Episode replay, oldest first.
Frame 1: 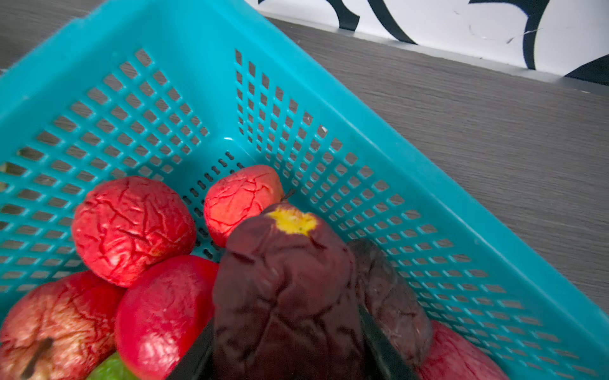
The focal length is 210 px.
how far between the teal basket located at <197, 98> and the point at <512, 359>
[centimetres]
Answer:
26.6 centimetres.
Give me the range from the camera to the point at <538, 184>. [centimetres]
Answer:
21.4 centimetres.
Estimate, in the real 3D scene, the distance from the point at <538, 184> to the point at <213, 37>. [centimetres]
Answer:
31.3 centimetres.
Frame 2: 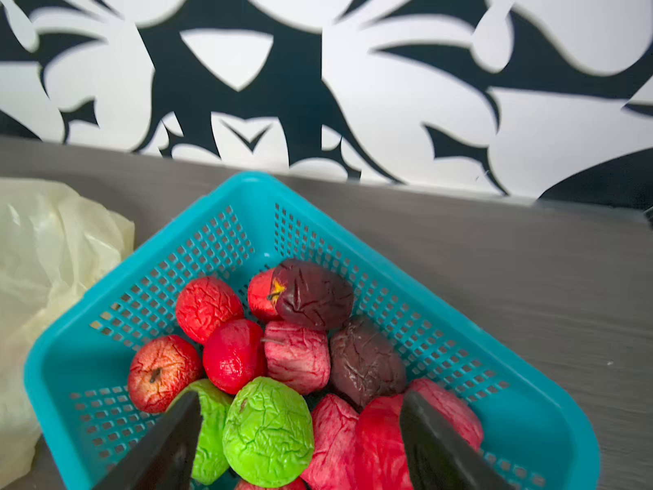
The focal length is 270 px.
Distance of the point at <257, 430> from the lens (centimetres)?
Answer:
18.0 centimetres.
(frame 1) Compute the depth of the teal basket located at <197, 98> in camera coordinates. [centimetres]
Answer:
15.7 centimetres.
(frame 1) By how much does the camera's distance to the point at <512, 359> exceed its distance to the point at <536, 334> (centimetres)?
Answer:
2.5 centimetres.
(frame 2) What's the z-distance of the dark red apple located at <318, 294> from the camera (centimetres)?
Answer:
23.1 centimetres.
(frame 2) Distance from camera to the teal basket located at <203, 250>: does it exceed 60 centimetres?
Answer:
No.
